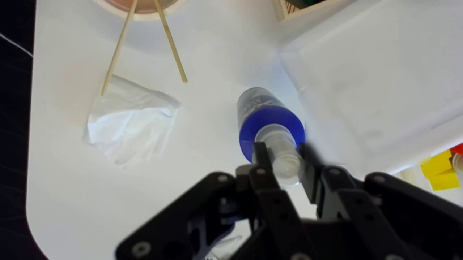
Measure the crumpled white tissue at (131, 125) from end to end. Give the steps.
True span ≈ 11.4 cm
Edges: (90, 110), (167, 139)
Apparent span = √((167 − 90)² + (139 − 110)²) = 82 px
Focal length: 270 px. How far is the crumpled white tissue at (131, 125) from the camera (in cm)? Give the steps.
Depth = focal length × true span / apparent span = 270 × 11.4 / 82 = 37.5 cm
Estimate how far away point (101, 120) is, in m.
0.38
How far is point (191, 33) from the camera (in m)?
0.36
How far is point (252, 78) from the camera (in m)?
0.38
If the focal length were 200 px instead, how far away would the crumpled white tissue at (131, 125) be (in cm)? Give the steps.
Depth = focal length × true span / apparent span = 200 × 11.4 / 82 = 27.8 cm
